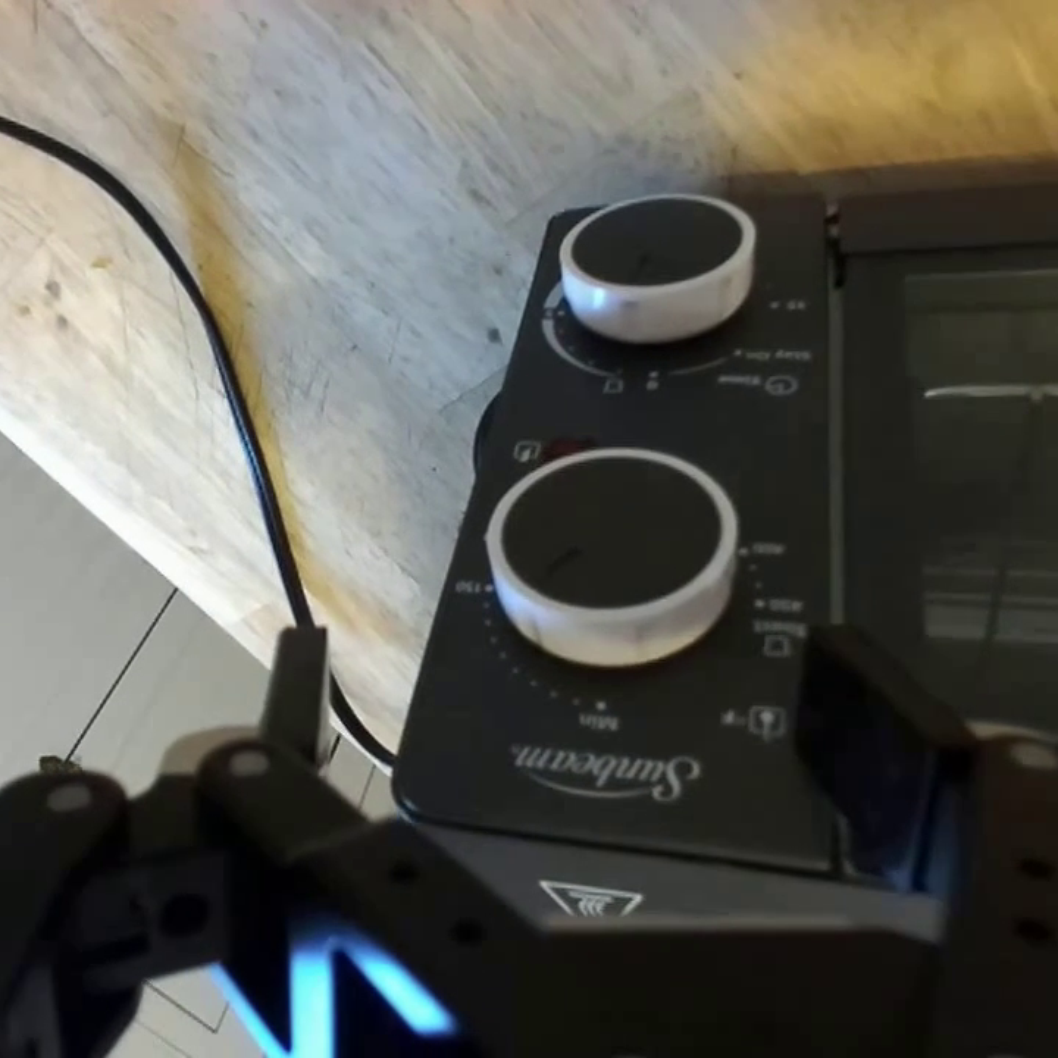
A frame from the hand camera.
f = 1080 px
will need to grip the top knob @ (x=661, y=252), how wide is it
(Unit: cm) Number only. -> 4.0
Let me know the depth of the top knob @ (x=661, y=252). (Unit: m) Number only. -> 0.237
